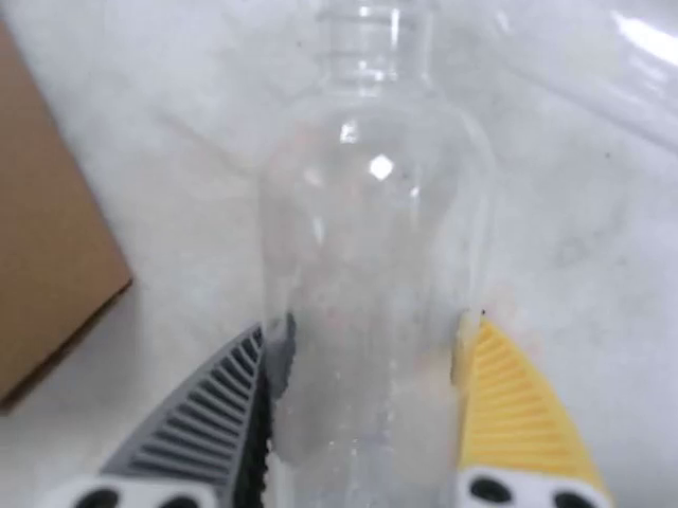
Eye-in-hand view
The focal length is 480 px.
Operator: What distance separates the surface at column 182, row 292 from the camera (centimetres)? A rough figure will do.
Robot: approx. 13 cm
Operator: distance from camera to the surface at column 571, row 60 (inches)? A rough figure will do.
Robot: approx. 4 in
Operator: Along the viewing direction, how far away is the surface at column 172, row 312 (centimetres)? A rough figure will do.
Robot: approx. 13 cm
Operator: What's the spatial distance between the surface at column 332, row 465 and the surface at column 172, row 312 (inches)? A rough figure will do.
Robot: approx. 2 in
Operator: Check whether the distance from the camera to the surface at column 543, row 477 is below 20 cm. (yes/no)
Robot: yes
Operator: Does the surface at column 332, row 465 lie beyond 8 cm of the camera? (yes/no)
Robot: yes
